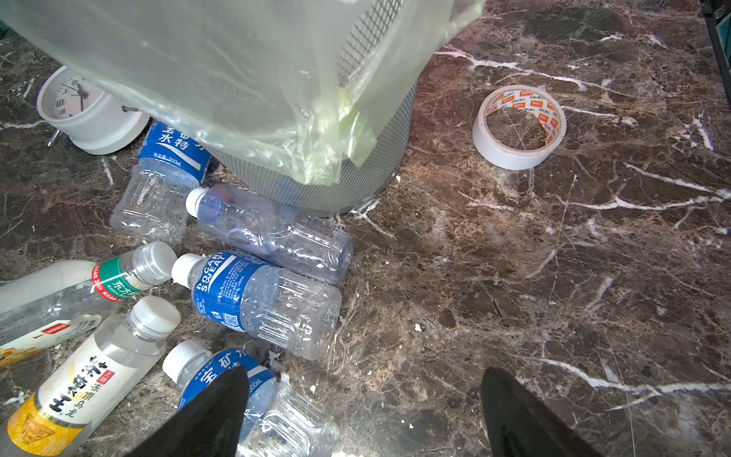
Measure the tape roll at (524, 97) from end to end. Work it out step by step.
Actual size ≈ 9.7 cm
Edges: (503, 168), (535, 87)
Size in pixels = √((535 − 503)² + (168 − 87)²) = 87 px
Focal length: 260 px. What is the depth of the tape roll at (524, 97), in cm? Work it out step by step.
Depth = focal length × actual size ÷ size in pixels = 260 × 9.7 ÷ 87 = 29.0 cm
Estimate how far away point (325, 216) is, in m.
0.30
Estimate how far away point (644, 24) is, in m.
0.34
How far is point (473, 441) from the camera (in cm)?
22.2
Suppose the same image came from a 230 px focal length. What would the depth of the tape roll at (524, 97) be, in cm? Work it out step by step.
Depth = focal length × actual size ÷ size in pixels = 230 × 9.7 ÷ 87 = 25.6 cm
